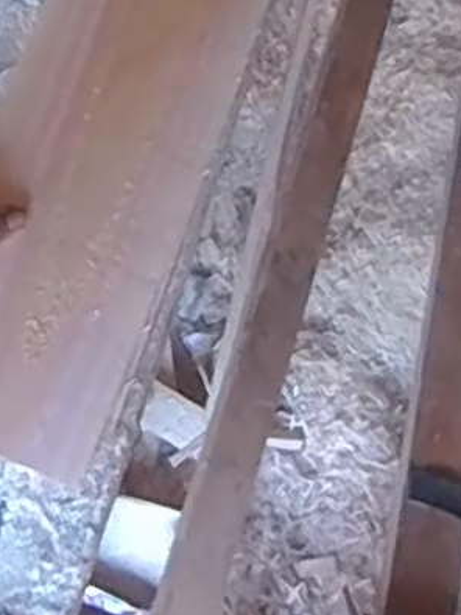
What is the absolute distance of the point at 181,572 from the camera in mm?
745

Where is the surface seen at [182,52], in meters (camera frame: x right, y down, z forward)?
(-0.037, -0.202, 0.681)

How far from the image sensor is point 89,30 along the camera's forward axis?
67.7 cm

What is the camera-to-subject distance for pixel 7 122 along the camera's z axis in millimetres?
658

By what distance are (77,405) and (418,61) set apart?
885 mm

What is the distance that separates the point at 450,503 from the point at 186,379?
2.382ft

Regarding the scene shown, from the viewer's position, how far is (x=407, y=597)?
0.599m

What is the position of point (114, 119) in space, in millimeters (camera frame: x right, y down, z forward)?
(-90, -146, 668)

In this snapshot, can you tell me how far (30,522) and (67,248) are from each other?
0.641ft

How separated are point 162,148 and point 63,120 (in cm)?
8.1

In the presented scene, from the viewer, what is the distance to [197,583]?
2.438 feet

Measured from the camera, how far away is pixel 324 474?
1.264 m

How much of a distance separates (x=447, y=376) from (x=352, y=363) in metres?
0.597

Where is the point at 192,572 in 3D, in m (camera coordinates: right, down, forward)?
(-0.034, 0.208, 0.745)

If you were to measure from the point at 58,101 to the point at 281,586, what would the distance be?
0.832m

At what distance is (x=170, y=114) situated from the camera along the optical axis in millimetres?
671

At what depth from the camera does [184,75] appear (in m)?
0.678

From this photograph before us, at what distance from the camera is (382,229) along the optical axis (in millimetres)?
1250
